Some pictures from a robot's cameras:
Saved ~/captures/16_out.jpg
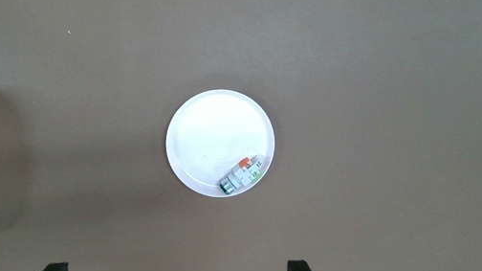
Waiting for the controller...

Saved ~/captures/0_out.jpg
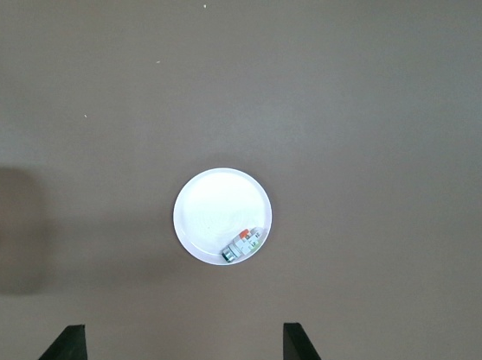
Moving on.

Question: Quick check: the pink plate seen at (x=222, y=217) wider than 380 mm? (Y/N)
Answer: N

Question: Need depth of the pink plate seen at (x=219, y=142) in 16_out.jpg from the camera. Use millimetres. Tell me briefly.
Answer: Maybe 638 mm.

